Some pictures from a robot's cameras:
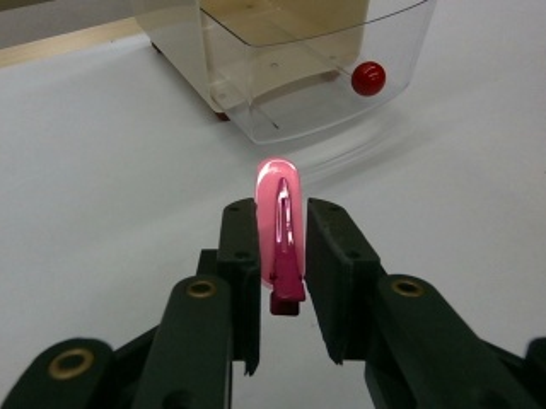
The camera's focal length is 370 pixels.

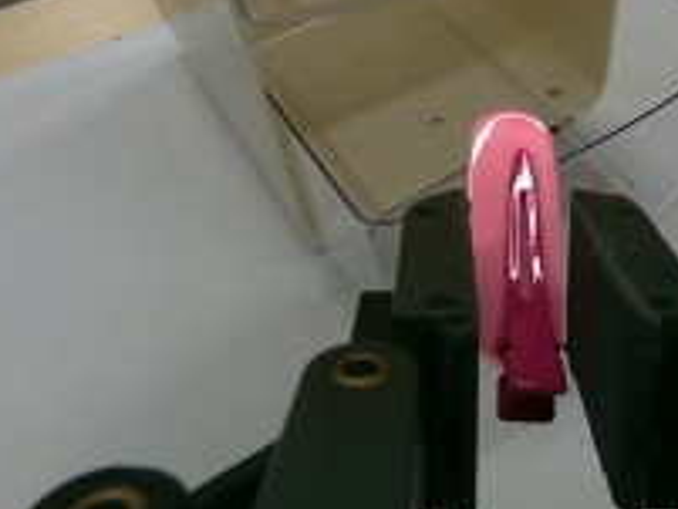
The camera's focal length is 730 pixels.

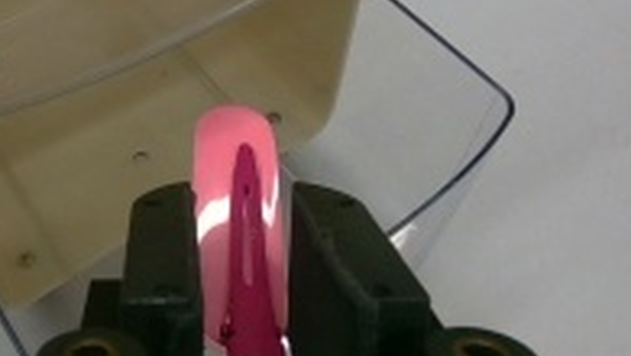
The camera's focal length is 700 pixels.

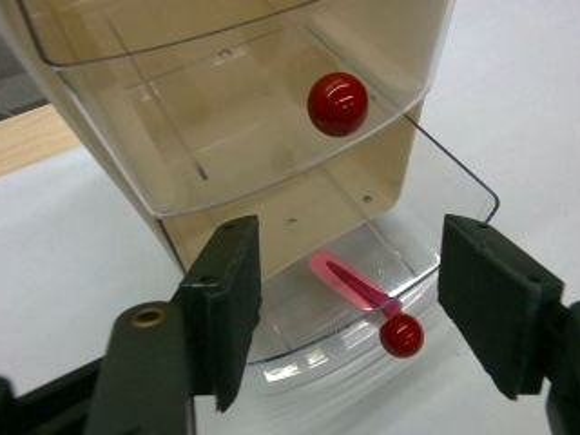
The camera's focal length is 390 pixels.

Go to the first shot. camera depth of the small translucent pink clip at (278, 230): 106 mm
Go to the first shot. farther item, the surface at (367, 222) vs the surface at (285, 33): the surface at (285, 33)
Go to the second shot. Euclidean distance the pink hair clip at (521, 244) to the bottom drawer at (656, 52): 157 mm
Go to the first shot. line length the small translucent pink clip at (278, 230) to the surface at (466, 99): 254 mm
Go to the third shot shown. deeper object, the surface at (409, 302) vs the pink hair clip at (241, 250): the pink hair clip at (241, 250)
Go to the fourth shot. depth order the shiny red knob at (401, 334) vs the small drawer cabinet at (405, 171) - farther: the small drawer cabinet
